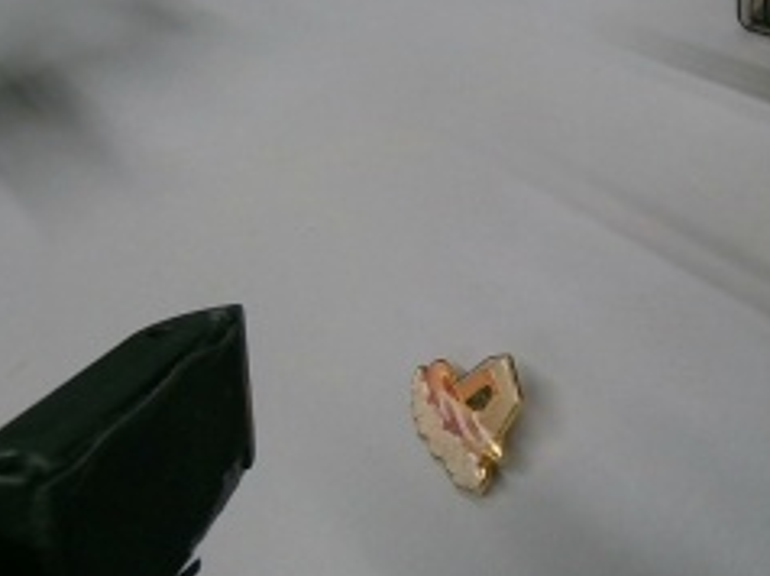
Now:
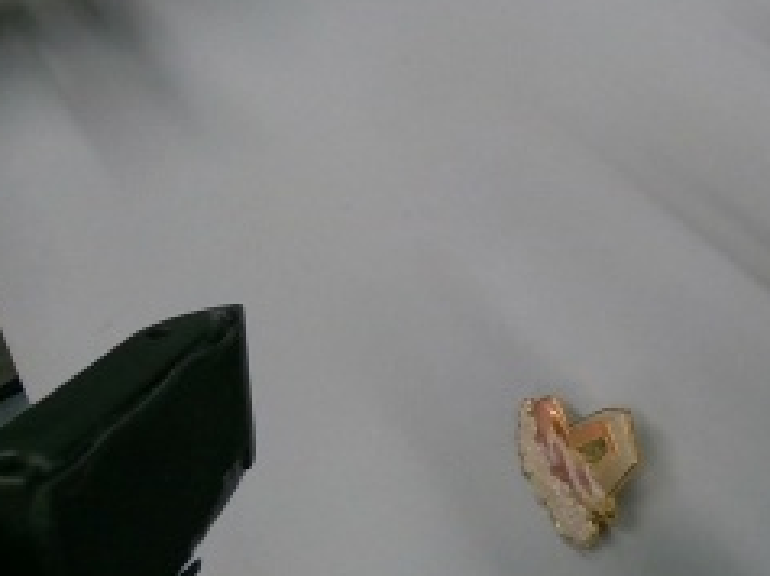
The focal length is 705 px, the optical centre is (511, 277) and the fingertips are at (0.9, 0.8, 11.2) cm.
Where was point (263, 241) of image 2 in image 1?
[179, 270]
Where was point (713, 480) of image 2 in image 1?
[602, 417]
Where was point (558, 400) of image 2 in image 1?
[447, 362]
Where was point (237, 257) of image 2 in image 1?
[153, 288]
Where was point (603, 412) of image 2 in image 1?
[486, 361]
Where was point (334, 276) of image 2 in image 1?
[243, 291]
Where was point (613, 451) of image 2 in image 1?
[497, 394]
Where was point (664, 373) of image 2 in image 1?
[551, 328]
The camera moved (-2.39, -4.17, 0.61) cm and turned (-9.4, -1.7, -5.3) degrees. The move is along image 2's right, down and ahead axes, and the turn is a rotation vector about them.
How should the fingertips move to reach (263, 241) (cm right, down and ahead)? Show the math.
In image 1: (179, 270)
Lens distortion: small
With the camera's turn undone = (179, 270) rotated by (9.4, 1.7, 5.3) degrees = (206, 124)
Parallax in y = 124 − 241 = -117 px
Pixels from centre = 124 − 277 = -153 px
Depth = (focal length × move down − pixels from centre × move ahead) ÷ parallax = (705 × (-4.17) − (-153) × 0.61) ÷ (-117) = (-2939.85 − (-93.33)) ÷ (-117) = -2846.52 ÷ (-117) = 24.3 cm
Right of the camera = (x − centre x) × depth ÷ focal length = (263 − 511) × 24.3 ÷ 705 = -8.5 cm
Down from the camera = (y − centre y) × depth ÷ focal length = (241 − 277) × 24.3 ÷ 705 = -1.2 cm
From the fingertips = (right, down, depth) − fingertips = (-8.5, -1.2, 24.3) − (0.9, 0.8, 11.2) = (-9.4, -2.0, 13.1) cm
Is that point where the fingertips would close? no
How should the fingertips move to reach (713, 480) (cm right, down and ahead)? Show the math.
In image 1: (602, 417)
Lens distortion: small
With the camera's turn undone = (602, 417) rotated by (9.4, 1.7, 5.3) degrees = (614, 309)
Parallax in y = 309 − 480 = -171 px
Pixels from centre = 309 − 277 = 32 px
Depth = (focal length × move down − pixels from centre × move ahead) ÷ parallax = (705 × (-4.17) − 32 × 0.61) ÷ (-171) = (-2939.85 − 19.52) ÷ (-171) = -2959.37 ÷ (-171) = 17.3 cm
Right of the camera = (x − centre x) × depth ÷ focal length = (713 − 511) × 17.3 ÷ 705 = 5.0 cm
Down from the camera = (y − centre y) × depth ÷ focal length = (480 − 277) × 17.3 ÷ 705 = 5.0 cm
From the fingertips = (right, down, depth) − fingertips = (5.0, 5.0, 17.3) − (0.9, 0.8, 11.2) = (4.1, 4.2, 6.1) cm
Is that point where the fingertips would close? no
